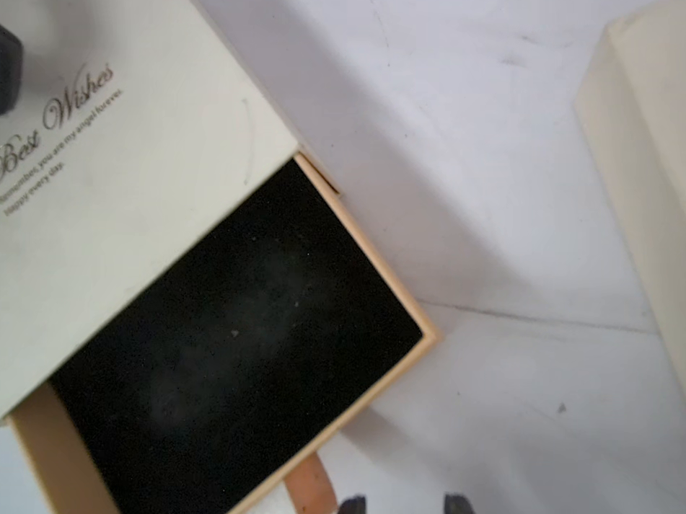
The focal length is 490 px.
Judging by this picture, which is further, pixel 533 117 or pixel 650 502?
pixel 533 117

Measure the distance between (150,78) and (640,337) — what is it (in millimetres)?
135

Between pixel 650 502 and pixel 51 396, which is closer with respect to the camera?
pixel 650 502

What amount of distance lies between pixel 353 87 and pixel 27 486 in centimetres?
14.6

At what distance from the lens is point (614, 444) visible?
0.111 meters

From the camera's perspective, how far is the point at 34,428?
124mm

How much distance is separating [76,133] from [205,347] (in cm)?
5.8

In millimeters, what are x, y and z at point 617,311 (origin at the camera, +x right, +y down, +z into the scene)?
(70, 13, 116)

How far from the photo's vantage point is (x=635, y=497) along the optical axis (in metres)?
0.108

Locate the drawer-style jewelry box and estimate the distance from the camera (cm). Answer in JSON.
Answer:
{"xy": [99, 192], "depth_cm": 12.2}

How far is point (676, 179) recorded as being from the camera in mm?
86

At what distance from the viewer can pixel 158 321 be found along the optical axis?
13.6cm

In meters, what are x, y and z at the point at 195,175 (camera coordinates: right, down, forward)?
(-0.033, -0.017, 0.115)

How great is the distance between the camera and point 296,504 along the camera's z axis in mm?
112

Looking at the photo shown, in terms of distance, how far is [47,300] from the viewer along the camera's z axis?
0.120 metres

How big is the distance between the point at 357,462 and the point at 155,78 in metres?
0.103

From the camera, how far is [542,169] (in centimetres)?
12.7
